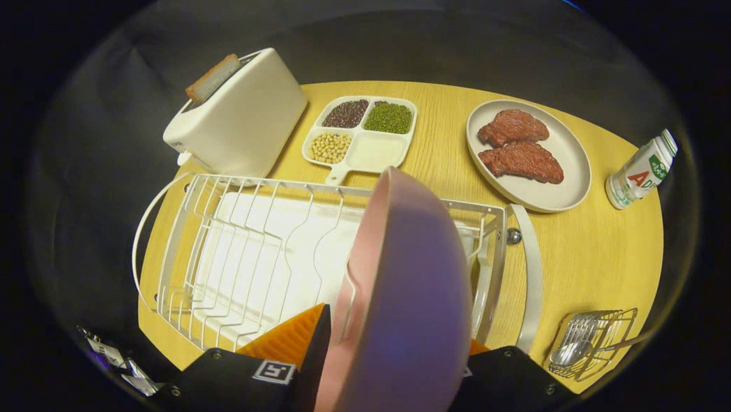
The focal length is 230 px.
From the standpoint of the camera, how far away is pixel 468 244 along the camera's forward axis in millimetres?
225

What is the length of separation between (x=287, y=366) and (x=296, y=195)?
276 millimetres

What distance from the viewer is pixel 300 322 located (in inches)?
4.33

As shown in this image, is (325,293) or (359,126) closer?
(325,293)

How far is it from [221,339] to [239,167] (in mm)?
308

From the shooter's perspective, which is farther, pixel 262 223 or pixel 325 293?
pixel 262 223

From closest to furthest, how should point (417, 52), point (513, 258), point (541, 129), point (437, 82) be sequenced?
point (513, 258)
point (541, 129)
point (417, 52)
point (437, 82)

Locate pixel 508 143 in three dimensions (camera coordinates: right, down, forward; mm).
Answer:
(205, -105, 271)

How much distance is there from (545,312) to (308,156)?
416mm

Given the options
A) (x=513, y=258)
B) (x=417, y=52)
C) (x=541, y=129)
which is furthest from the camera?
(x=417, y=52)

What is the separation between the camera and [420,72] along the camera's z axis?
0.386 meters

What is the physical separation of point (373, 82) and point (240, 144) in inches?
12.55

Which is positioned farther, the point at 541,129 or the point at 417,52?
the point at 417,52

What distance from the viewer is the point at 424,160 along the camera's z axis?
0.307 meters

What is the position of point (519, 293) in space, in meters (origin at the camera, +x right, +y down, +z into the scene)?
(0.177, 0.112, 0.200)

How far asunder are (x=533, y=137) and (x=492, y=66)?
20.0cm

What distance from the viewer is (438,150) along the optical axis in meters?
0.311

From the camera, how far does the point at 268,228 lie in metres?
0.297

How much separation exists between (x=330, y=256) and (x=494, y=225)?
18.3 cm

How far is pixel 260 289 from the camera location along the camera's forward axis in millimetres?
261

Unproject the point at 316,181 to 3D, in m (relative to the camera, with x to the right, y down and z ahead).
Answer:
(-0.071, -0.040, 0.324)

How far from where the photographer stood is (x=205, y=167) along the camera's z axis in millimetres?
272

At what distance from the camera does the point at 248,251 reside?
0.286 metres
